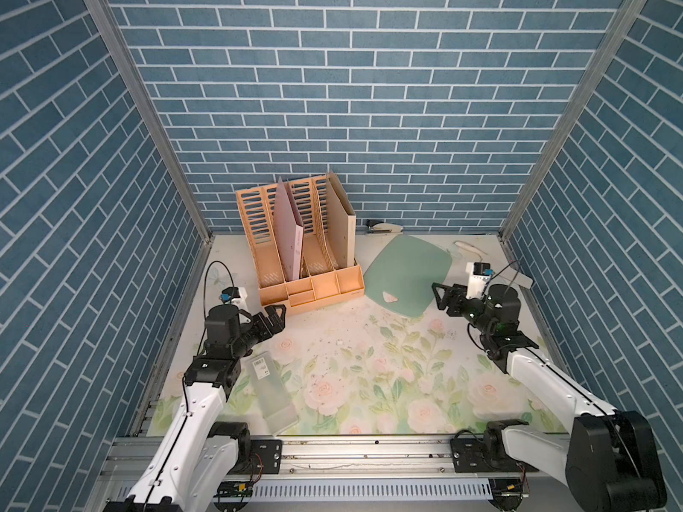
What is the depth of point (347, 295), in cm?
100.7
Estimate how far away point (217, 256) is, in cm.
117.5
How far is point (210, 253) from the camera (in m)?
1.174
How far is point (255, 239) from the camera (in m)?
1.132
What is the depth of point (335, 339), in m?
0.952
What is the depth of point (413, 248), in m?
1.202
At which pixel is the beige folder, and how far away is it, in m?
(341, 234), 0.974 m
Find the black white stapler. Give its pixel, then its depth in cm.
(388, 228), 123.7 cm
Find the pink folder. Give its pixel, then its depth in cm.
(290, 247), 92.2 cm
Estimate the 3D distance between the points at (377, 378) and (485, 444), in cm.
29.8
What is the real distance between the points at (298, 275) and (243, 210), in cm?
28.4
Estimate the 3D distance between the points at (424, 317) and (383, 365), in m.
0.210
